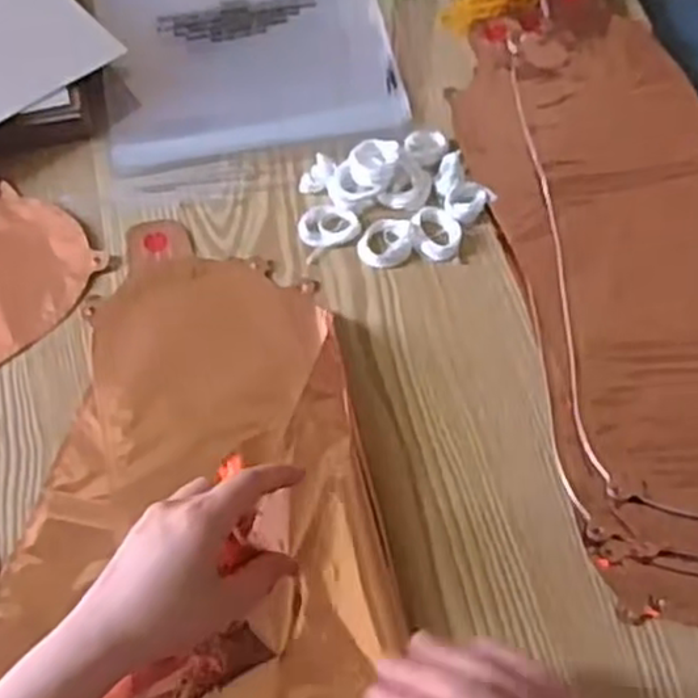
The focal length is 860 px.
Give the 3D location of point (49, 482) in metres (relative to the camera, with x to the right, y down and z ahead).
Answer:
(-0.171, 0.076, 0.479)

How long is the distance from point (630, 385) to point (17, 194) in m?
0.41

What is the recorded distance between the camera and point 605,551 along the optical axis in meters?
0.45

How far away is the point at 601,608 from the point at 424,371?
0.17m

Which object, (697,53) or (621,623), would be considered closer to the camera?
(621,623)

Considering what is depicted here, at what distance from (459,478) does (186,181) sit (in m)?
0.28

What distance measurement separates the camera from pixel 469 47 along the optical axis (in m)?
0.66

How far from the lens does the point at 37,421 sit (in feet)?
1.65

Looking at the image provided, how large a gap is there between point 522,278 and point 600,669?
0.24 metres

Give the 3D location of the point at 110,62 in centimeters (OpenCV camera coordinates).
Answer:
(-17.0, -19.6, 66.0)

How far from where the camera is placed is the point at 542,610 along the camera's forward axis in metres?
0.43

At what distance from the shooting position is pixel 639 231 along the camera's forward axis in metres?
0.56

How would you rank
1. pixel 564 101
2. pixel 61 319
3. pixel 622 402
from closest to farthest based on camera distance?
pixel 622 402 → pixel 61 319 → pixel 564 101

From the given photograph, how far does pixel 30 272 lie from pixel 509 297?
0.988 ft

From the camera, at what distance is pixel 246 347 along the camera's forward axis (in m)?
0.52

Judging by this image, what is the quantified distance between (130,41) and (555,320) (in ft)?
1.22

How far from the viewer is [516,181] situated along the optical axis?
0.59 m

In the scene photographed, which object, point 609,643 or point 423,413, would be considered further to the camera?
point 423,413

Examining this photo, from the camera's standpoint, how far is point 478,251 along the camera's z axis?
22.39 inches

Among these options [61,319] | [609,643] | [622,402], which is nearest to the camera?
[609,643]

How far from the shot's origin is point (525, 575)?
44.5 centimetres

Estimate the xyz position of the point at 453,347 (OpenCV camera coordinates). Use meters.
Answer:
(0.062, 0.002, 0.531)
